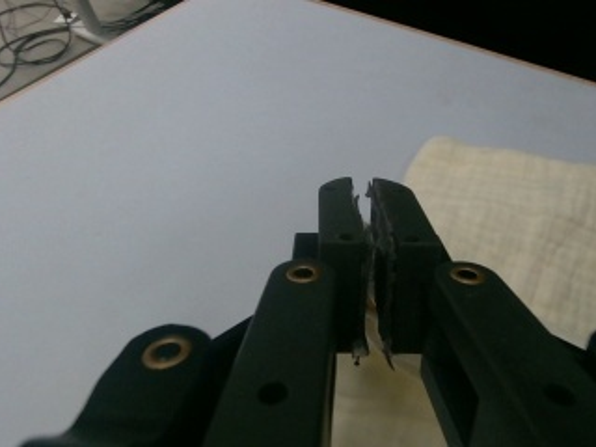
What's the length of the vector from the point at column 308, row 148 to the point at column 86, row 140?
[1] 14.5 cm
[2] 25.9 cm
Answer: 1
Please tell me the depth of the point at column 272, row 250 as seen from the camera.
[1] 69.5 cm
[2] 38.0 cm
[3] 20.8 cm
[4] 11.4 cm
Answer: 3
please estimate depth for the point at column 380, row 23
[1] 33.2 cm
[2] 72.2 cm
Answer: 1
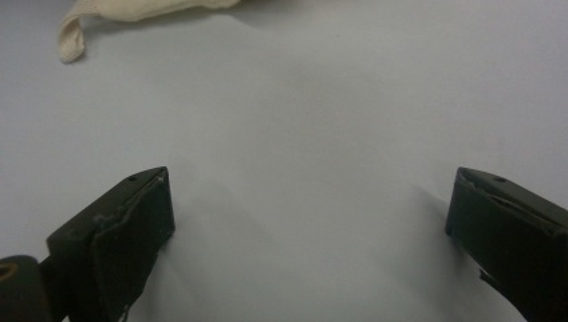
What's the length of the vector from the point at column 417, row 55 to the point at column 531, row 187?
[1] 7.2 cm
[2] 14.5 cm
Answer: 1
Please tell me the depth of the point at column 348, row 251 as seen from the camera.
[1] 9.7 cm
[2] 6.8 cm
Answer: 1
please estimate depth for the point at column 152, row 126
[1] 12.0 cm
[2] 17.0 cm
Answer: 1
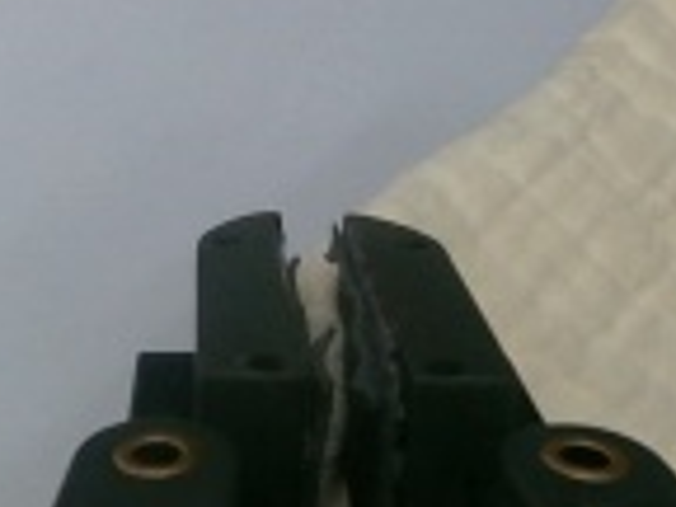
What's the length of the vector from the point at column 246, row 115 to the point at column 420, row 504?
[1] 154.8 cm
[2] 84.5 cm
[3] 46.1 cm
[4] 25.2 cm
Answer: 4
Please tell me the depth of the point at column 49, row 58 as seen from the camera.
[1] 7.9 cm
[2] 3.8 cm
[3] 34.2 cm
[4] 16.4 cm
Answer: 3
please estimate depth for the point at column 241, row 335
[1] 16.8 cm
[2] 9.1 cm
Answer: 2
